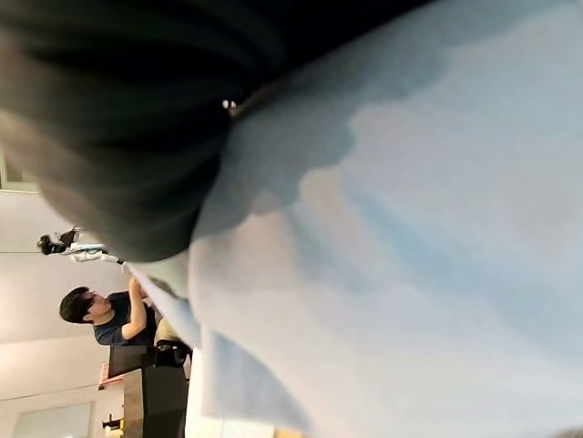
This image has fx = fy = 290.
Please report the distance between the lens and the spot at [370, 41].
around 6.8 centimeters
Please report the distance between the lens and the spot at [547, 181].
around 6.2 centimeters
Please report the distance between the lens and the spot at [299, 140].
around 7.9 centimeters
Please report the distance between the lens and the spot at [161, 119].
around 6.1 centimeters
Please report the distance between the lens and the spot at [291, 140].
around 8.0 centimeters
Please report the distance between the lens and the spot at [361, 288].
around 7.7 centimeters
